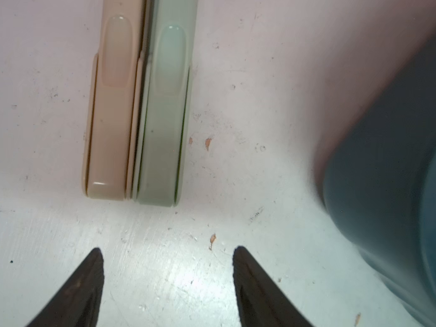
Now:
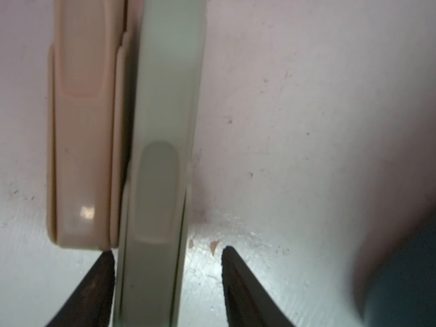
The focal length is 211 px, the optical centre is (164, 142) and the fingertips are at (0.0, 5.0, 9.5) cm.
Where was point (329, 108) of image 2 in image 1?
[286, 40]
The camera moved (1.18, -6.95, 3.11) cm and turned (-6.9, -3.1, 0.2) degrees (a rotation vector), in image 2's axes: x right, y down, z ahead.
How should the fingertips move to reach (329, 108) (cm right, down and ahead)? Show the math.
Match in image 1: (286, 40)
Lens distortion: small
Corrected for the turn = (286, 40) rotated by (6.9, 3.1, -0.2) degrees = (311, 2)
Shift in y = 2 − 108 = -106 px
Pixels from centre = 2 − 142 = -140 px
Depth = (focal length × move down − pixels from centre × move ahead) ÷ shift = (211 × (-6.95) − (-140) × 3.11) ÷ (-106) = (-1466.45 − (-435.4)) ÷ (-106) = -1031.05 ÷ (-106) = 9.7 cm
Right of the camera = (x − centre x) × depth ÷ focal length = (329 − 164) × 9.7 ÷ 211 = 7.6 cm
Down from the camera = (y − centre y) × depth ÷ focal length = (108 − 142) × 9.7 ÷ 211 = -1.6 cm
From the fingertips = (right, down, depth) − fingertips = (7.6, -1.6, 9.7) − (0.0, 5.0, 9.5) = (7.6, -6.6, 0.2) cm
Would the fingertips close on that exact spot? no
